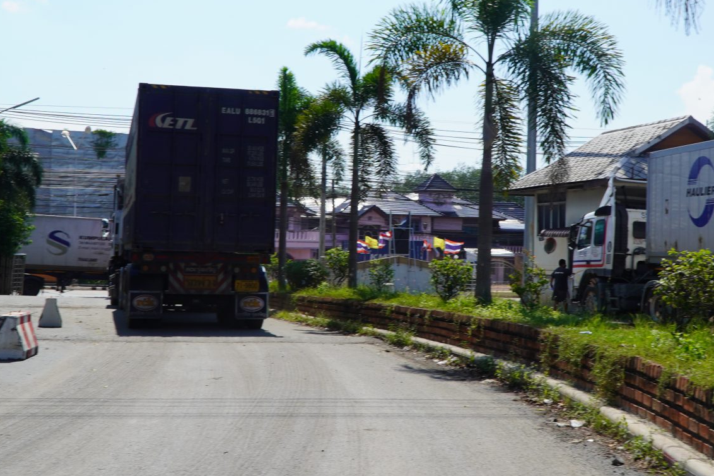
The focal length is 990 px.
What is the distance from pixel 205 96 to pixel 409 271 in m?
20.8

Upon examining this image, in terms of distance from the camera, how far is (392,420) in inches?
355

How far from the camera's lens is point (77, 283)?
2421 inches

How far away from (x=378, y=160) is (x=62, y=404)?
54.4ft

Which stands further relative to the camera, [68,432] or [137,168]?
[137,168]

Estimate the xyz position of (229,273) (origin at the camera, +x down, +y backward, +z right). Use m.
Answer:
(0.68, -19.77, -2.51)

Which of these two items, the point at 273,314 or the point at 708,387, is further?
the point at 273,314

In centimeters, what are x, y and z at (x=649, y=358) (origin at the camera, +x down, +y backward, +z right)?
(102, -835, 250)

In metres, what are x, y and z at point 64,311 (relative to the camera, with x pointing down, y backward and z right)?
(1.88, -26.12, -7.53)

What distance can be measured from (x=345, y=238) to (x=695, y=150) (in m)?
53.7

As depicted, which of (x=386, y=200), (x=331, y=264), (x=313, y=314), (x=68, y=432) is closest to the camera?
(x=68, y=432)

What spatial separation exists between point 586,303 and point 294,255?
5035 cm

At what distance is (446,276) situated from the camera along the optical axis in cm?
1802

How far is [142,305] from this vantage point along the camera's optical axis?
19420mm

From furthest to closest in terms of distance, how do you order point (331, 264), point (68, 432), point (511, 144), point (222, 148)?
point (331, 264) > point (222, 148) > point (511, 144) > point (68, 432)

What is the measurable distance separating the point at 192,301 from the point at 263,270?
1.57 meters

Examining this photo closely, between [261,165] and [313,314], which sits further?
[313,314]

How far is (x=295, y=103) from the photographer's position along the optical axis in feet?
101

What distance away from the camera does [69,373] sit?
1240 cm

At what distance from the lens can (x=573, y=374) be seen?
10.1 meters

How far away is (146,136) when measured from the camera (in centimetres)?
1895

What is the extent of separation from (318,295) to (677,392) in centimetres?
1740

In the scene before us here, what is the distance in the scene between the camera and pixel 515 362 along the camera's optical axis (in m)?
12.0
